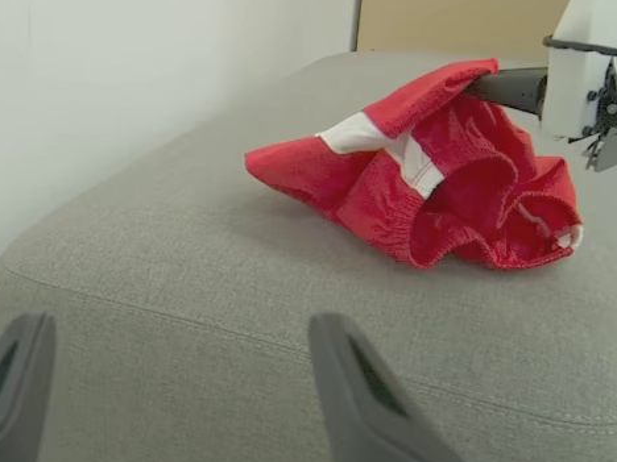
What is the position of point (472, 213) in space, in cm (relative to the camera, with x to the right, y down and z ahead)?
(12.1, -1.2, 51.1)

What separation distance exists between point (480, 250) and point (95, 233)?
321 mm

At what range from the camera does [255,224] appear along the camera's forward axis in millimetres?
558

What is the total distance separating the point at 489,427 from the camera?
42.5cm

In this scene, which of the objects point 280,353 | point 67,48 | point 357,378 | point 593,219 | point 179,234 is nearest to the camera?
point 357,378

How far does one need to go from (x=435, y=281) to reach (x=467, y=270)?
0.03 metres

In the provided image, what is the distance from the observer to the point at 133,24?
1.01 metres

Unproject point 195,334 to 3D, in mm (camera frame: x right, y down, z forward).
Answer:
(-84, 79, 473)

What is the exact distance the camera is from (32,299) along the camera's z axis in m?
0.51

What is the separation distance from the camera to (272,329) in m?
0.47

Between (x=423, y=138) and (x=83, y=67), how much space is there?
60.6cm

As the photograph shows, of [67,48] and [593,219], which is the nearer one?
[593,219]

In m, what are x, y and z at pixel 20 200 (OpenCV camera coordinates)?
(-0.389, -0.044, 0.826)

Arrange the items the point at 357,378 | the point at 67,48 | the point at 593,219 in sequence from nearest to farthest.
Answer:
1. the point at 357,378
2. the point at 593,219
3. the point at 67,48

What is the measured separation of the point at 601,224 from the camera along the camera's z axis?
64.6 cm

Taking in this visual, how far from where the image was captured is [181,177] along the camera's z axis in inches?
25.97

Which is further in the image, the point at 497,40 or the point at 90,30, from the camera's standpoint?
the point at 497,40

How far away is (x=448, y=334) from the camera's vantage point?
45.9 cm

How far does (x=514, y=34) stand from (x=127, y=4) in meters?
1.51

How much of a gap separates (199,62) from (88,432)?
86.7 cm

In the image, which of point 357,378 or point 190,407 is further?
point 190,407

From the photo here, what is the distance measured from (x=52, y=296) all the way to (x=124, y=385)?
10.0 centimetres

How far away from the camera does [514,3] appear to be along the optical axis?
2139 millimetres
